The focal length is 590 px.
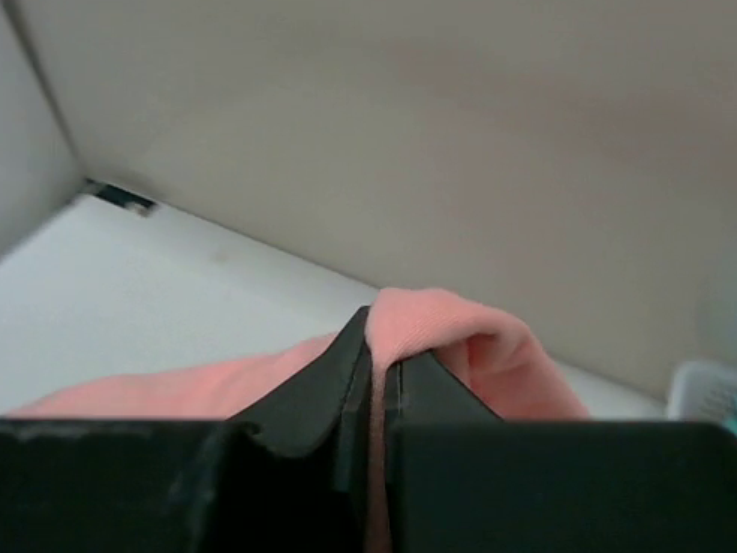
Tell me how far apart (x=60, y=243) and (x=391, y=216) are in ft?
1.71

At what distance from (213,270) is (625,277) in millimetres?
561

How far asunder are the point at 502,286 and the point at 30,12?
688 millimetres

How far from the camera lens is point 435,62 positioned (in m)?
0.54

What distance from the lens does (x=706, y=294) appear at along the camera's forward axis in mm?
587

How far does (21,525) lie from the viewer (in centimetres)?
3.4

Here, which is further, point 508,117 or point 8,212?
point 8,212

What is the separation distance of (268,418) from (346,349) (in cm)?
3.5

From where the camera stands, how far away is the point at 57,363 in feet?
2.51

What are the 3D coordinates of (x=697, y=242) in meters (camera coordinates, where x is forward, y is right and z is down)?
(0.549, 0.322, -0.034)

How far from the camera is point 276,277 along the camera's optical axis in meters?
0.86

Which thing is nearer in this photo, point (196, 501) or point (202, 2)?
point (196, 501)

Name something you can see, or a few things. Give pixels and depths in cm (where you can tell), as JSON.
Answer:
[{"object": "pink cloth", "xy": [459, 322]}, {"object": "white plastic basket", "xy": [703, 379], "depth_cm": 65.6}]

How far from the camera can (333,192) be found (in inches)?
28.81

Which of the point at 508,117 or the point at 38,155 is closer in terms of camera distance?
the point at 508,117

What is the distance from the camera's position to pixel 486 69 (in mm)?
523

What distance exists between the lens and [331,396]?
9.3 cm

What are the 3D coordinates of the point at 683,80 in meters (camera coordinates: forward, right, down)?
(0.453, 0.257, -0.160)
